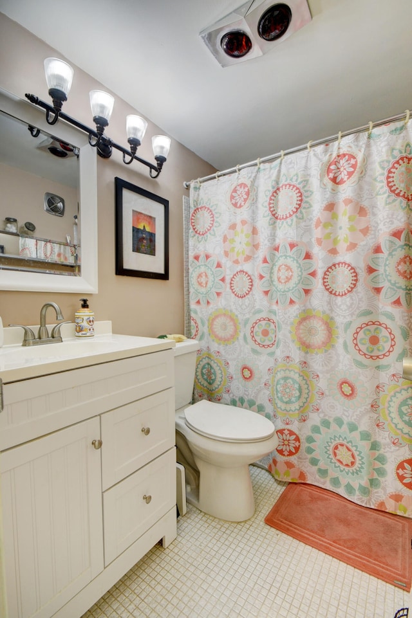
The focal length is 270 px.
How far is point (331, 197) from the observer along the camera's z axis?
4.78ft

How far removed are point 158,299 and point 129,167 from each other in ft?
2.66

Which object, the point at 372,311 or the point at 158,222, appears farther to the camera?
the point at 158,222

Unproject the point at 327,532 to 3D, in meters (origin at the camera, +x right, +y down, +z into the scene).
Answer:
(0.57, 1.04, 1.26)

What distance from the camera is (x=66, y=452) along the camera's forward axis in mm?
803

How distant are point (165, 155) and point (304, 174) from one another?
817mm

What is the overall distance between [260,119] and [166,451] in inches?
77.7

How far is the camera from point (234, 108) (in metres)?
1.62

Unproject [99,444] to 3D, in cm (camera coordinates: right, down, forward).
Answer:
(-35, 44, 88)

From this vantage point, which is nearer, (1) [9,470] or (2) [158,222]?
(1) [9,470]

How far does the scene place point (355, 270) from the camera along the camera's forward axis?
4.59ft

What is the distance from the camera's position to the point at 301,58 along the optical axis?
131 centimetres

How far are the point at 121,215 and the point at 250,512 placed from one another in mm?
1712

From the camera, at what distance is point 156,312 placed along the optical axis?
1.79 m

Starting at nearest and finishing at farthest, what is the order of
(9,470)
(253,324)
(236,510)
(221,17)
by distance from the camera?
(9,470)
(221,17)
(236,510)
(253,324)

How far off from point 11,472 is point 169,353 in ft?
2.06

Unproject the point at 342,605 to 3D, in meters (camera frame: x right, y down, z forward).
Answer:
(0.49, 1.05, 0.96)

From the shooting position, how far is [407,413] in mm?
1303

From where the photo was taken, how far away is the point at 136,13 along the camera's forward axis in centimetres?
109

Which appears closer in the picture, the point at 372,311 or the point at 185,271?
the point at 372,311

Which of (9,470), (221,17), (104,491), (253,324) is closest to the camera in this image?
(9,470)

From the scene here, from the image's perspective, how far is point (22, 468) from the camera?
0.71 m

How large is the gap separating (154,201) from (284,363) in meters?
1.30
